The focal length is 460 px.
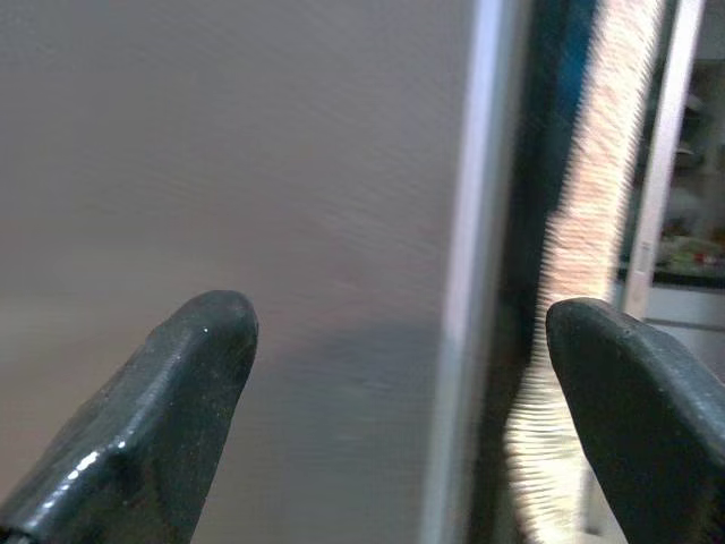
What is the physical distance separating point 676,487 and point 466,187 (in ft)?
0.274

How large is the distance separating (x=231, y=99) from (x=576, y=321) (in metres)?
0.109

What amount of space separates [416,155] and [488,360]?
61 millimetres

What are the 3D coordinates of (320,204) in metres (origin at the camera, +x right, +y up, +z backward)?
(-0.012, 0.020, -0.134)

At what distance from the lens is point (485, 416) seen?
0.441 feet

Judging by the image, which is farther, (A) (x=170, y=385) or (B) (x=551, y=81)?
(B) (x=551, y=81)

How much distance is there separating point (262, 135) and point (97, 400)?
3.63 inches

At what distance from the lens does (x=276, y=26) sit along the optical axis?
0.127 m

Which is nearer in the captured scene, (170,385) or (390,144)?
(170,385)

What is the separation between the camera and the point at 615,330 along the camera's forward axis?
0.256ft

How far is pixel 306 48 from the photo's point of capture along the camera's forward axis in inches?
4.96

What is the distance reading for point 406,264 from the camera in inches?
5.22

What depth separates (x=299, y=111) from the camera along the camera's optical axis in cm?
13.0

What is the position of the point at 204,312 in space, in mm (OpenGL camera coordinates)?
(-28, -7, -81)

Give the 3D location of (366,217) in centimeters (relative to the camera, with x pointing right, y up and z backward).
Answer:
(0.1, 1.6, -13.2)

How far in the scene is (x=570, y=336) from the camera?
0.294 ft

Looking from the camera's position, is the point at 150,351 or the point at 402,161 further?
the point at 402,161

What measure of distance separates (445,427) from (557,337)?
0.056 metres

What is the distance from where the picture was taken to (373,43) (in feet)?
0.401

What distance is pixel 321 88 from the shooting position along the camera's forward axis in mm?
127

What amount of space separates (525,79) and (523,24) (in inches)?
0.53
